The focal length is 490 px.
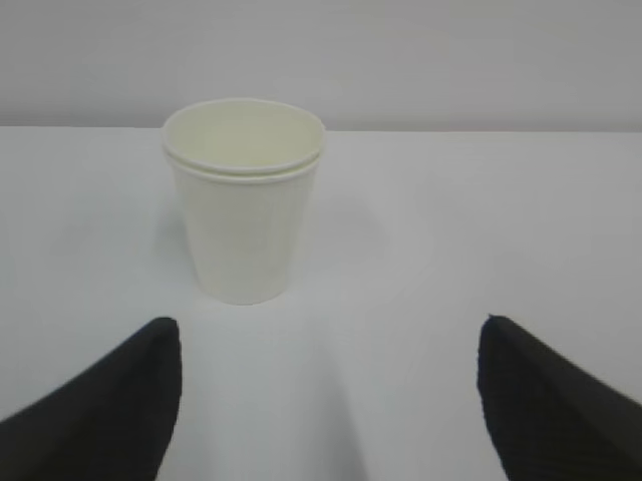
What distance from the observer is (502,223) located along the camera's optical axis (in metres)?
0.335

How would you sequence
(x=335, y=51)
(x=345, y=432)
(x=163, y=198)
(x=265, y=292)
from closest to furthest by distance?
(x=345, y=432) → (x=265, y=292) → (x=163, y=198) → (x=335, y=51)

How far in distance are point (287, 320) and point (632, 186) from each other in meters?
0.315

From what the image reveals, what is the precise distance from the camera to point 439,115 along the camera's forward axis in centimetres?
45.9

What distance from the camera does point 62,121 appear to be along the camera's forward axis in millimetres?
410

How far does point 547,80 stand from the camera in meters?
0.448

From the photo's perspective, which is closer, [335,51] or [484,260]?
[484,260]

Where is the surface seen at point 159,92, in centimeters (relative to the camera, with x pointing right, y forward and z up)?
(-13.2, 40.5, 10.8)

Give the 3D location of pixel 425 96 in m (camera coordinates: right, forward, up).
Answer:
(0.094, 0.443, 0.114)

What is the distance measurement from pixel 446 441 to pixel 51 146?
326mm

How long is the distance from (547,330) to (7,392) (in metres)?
0.248

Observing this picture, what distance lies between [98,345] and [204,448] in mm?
71

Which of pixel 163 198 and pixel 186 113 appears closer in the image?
pixel 186 113

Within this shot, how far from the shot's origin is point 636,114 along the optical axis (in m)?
0.492

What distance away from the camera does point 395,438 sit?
198 millimetres

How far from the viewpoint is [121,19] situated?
1.196ft

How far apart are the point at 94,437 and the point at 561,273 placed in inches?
11.24

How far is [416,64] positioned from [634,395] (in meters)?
0.295

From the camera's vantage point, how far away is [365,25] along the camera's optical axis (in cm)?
39.2

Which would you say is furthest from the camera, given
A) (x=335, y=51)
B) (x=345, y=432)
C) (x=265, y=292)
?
(x=335, y=51)

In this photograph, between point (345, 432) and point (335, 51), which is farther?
point (335, 51)

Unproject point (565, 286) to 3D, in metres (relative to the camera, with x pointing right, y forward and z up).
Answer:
(0.141, 0.287, -0.036)

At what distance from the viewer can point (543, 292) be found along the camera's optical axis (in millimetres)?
281
